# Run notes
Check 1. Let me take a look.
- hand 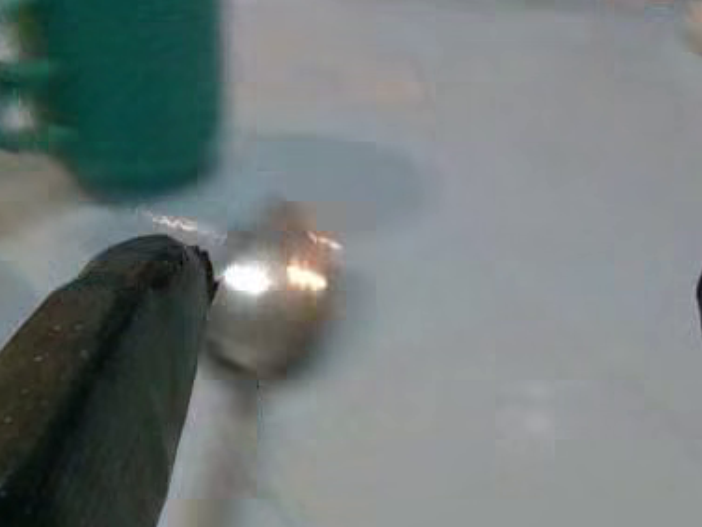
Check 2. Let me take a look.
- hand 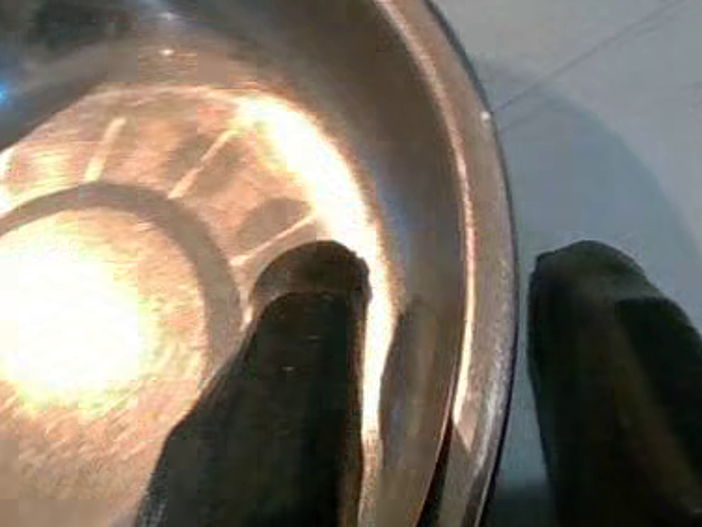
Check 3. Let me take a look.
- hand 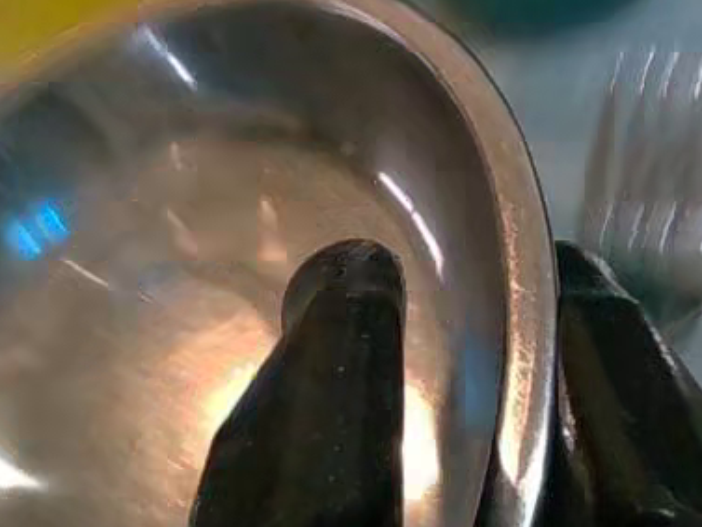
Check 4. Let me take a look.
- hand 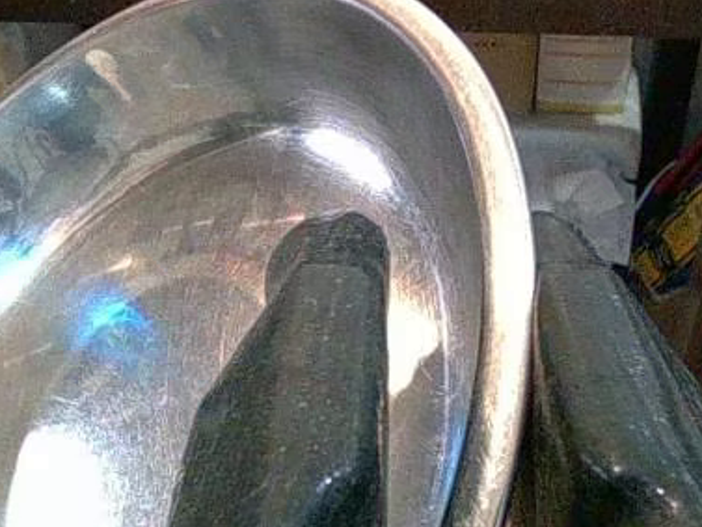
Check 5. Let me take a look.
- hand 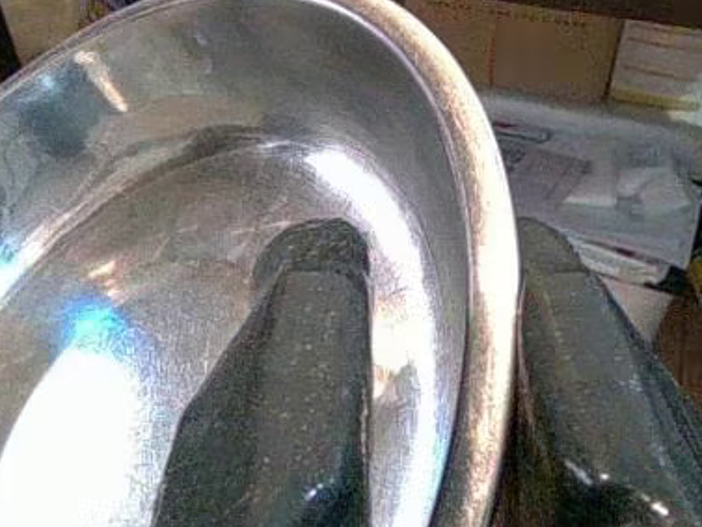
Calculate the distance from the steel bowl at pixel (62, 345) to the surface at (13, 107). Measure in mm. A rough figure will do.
approx. 59mm
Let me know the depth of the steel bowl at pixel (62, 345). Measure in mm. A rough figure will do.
approx. 177mm
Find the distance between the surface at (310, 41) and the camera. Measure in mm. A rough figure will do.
approx. 133mm
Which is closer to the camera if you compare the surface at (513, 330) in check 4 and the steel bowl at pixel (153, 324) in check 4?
the surface at (513, 330) in check 4
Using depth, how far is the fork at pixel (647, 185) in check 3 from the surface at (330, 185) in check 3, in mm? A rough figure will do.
approx. 61mm
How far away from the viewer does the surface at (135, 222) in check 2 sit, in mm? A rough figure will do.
approx. 154mm
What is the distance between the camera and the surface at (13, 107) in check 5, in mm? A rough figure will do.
approx. 182mm
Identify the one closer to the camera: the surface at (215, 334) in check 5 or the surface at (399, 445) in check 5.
the surface at (399, 445) in check 5
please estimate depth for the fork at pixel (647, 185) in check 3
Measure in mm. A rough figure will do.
approx. 143mm
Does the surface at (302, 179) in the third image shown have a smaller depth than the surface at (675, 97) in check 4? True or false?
true
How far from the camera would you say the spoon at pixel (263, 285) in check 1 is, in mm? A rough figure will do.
approx. 211mm
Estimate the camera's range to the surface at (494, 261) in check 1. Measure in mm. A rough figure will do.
approx. 267mm
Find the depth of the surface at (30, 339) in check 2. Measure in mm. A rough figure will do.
approx. 146mm
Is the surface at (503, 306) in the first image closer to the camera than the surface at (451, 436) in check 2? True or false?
false
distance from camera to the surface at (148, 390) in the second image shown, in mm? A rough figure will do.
approx. 132mm
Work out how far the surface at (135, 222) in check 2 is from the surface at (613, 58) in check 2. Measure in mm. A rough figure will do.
approx. 97mm
